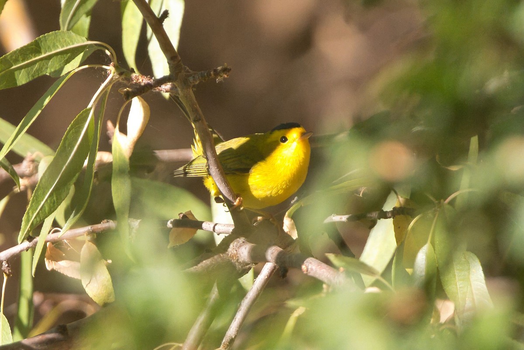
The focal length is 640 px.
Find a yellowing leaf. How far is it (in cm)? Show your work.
Position in the image: (95, 275)
Edges: (85, 242), (105, 304)
Span in pixels = √((105 - 85)² + (304 - 242)²) = 65 px
True span ≈ 3.8 cm
Distance = focal length · true span / span in pixels = 640 · 3.8 / 65 = 37.4 cm
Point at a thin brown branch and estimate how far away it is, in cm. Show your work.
Position in the image: (372, 215)
Edges: (324, 220), (415, 211)
Span in pixels = √((415 - 324)² + (220 - 211)²) = 91 px
True span ≈ 5.2 cm
Distance = focal length · true span / span in pixels = 640 · 5.2 / 91 = 36.6 cm
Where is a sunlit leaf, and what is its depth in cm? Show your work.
Position in the image: (59, 173)
Edges: (21, 241), (91, 108)
Span in pixels = √((91 - 21)² + (241 - 108)²) = 150 px
True span ≈ 7.2 cm
Distance = focal length · true span / span in pixels = 640 · 7.2 / 150 = 30.7 cm
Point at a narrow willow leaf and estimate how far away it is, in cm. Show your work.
Position in the image: (89, 170)
Edges: (63, 233), (108, 89)
Span in pixels = √((108 - 63)² + (233 - 89)²) = 151 px
True span ≈ 8.0 cm
Distance = focal length · true span / span in pixels = 640 · 8.0 / 151 = 33.9 cm
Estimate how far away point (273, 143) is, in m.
0.503
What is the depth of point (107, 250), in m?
0.417
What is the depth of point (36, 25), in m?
0.549
